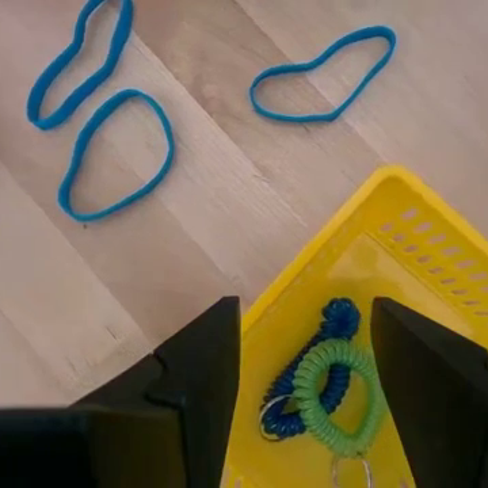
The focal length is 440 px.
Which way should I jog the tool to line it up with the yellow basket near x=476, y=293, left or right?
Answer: Going by the photo, right.
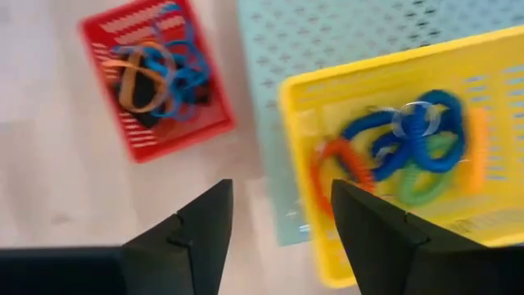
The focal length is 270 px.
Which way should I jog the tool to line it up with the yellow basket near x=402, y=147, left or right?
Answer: Going by the photo, right.
